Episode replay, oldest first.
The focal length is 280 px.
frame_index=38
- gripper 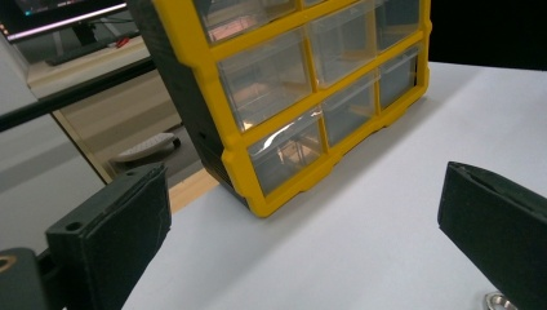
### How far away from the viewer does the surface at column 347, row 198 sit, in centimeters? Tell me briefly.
Maybe 35.9 centimeters.

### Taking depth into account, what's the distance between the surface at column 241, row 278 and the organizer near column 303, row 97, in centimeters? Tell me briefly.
21.9 centimeters or so.

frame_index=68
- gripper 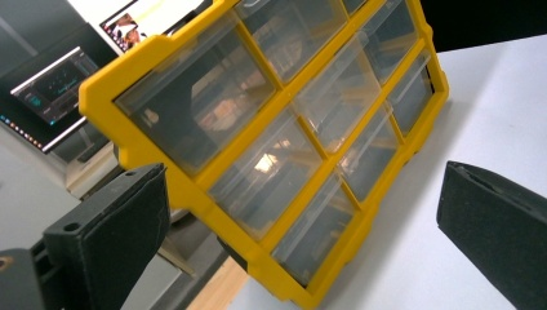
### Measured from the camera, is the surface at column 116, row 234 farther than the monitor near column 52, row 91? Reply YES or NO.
NO

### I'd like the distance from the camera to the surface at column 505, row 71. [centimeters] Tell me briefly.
Its depth is about 42.3 centimeters.

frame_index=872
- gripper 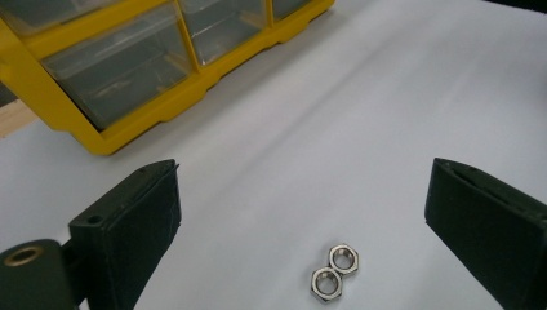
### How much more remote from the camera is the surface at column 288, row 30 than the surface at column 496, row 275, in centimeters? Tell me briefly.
The surface at column 288, row 30 is farther by 30.5 centimeters.

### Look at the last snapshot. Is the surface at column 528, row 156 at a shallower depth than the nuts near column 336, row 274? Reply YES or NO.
NO

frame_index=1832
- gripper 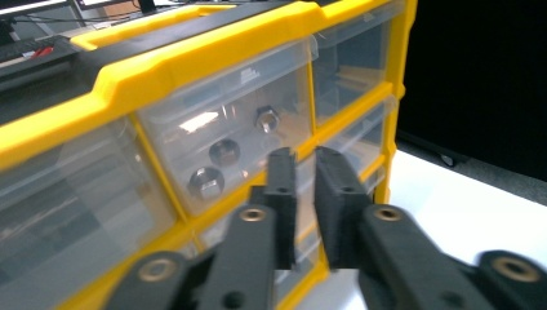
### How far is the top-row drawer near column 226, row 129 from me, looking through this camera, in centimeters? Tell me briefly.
Its depth is about 17.3 centimeters.

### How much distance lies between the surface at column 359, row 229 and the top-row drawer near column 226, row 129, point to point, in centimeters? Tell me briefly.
11.6 centimeters or so.

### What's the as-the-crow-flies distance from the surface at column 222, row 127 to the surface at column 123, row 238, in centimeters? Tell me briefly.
My estimate is 8.3 centimeters.

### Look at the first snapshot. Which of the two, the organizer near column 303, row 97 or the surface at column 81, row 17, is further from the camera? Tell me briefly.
The surface at column 81, row 17, it's more distant.

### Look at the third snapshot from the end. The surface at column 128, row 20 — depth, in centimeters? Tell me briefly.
Looks like 146.4 centimeters.

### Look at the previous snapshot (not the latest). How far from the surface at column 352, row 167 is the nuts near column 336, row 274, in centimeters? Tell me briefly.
They're about 10.0 centimeters apart.

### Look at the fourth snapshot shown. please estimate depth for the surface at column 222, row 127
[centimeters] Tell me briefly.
Approximately 17.0 centimeters.

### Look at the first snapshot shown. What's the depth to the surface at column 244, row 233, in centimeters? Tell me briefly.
The depth is 35.3 centimeters.

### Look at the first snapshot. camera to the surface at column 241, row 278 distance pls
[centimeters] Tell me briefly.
I'd say 30.3 centimeters.

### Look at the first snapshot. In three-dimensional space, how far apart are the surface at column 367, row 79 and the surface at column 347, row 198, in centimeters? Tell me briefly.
About 16.9 centimeters, straight-line.

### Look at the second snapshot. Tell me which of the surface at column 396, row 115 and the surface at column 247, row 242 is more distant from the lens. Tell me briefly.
It would be the surface at column 396, row 115.

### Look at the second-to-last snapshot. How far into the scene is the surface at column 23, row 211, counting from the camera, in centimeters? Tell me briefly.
It's 25.1 centimeters away.

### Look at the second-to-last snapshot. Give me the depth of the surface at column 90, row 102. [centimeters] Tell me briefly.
24.9 centimeters or so.

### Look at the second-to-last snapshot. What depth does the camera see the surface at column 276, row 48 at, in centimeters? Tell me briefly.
The depth is 37.7 centimeters.

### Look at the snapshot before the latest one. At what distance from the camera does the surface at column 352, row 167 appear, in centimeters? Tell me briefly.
It's roughly 25.8 centimeters from the lens.

